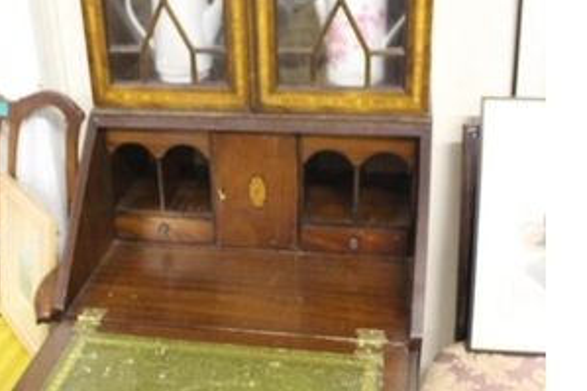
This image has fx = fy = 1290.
If I'm looking through this camera, how far away is the framed print leaning on wall near [511, 228]? Use feet. Format: JSON Answer: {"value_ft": 7.4}
how far apart the framed print leaning on wall near [511, 228] and the white ceramic teapot near [362, 12]
Use feet. Format: JSON Answer: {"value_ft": 1.5}
Please report the distance between the lens and point [156, 16]. Use feet. Format: JSON Answer: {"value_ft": 7.4}
